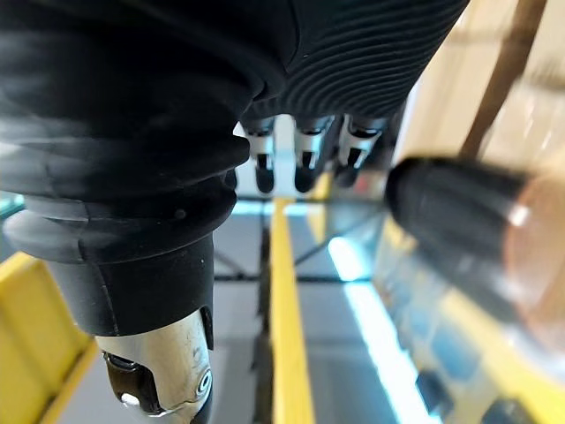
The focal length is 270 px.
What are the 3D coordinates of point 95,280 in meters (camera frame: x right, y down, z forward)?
(-0.046, 0.015, 0.068)

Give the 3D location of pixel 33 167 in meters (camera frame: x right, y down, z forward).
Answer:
(-0.049, -0.011, 0.053)

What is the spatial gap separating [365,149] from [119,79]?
138mm

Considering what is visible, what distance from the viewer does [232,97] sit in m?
0.06

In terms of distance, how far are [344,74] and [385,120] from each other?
0.05 metres

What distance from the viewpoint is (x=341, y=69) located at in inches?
3.17

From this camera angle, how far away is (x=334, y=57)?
0.246ft

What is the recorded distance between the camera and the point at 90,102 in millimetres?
47

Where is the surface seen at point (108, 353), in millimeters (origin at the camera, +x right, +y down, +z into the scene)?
(-52, 41, 82)

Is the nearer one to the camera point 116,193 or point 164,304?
point 116,193

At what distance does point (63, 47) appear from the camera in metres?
0.04

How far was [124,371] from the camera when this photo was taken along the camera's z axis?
8.8 centimetres

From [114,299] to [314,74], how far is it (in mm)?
87

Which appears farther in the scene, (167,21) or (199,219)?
(199,219)

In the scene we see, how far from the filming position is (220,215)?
2.99 inches

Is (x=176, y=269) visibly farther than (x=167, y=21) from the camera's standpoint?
Yes

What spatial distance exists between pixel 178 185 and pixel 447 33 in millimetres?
85

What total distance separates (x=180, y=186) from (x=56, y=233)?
0.03 m

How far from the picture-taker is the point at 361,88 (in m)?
0.09

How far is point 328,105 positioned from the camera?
0.331ft

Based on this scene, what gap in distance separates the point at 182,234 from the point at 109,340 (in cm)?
4.3
